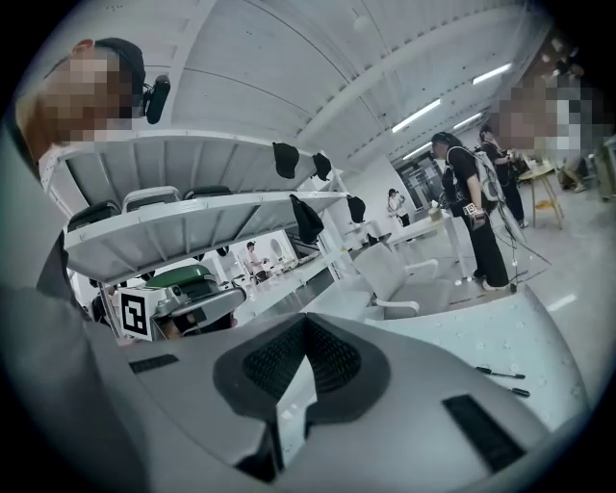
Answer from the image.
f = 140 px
Prompt: Less than 800cm from the camera: is that where the spot at pixel (288, 254) is? Yes or no?
Response: Yes.

Prompt: Quick sanity check: the spot at pixel (234, 267) more than 300cm out from the camera? Yes or no?
Response: Yes.

Prompt: How much is the distance from the spot at pixel (395, 139) to the spot at pixel (421, 256)?
Response: roughly 349cm

Prompt: Is the spot at pixel (397, 282) at less than 240cm from the camera? Yes or no?
Response: Yes.

Prompt: Estimate the distance between the camera and the spot at pixel (421, 256).
Response: It's about 252cm away.

Prompt: How far back from the lens is the spot at pixel (395, 139)?
Response: Around 339cm.

Prompt: In three-dimensional space, how far apart are the spot at pixel (288, 254) and the spot at pixel (188, 183)?
Response: About 318cm apart.

